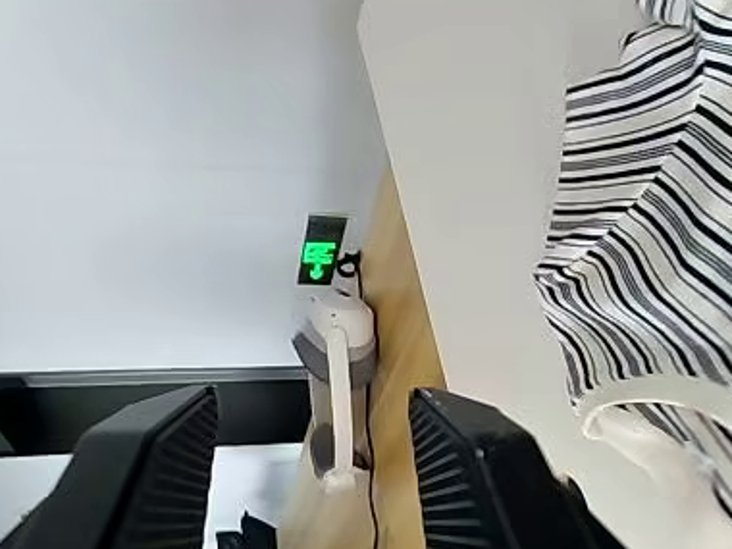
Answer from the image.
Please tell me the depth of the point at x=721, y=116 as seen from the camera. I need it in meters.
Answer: 0.280 meters
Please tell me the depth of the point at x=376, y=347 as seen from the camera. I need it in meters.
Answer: 0.772 meters
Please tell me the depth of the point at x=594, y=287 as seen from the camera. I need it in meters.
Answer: 0.351 meters
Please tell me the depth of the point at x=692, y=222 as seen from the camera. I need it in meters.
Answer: 0.289 meters
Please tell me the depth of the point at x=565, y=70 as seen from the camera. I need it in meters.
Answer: 0.403 meters
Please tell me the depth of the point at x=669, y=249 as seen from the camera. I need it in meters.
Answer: 0.300 meters
